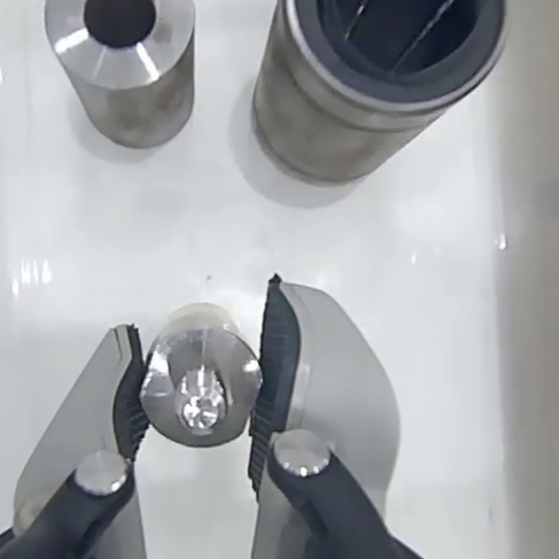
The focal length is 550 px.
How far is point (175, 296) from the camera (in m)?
0.191
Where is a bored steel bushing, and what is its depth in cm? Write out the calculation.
Pixel: (119, 46)
Edge pixels: (51, 45), (193, 45)
Apparent size = 193 - 51 = 142 px
Real size ≈ 3.6 cm
Distance = focal length · real size / apparent size = 550 · 3.6 / 142 = 13.9 cm
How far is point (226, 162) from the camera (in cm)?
18.9
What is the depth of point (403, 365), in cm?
19.3
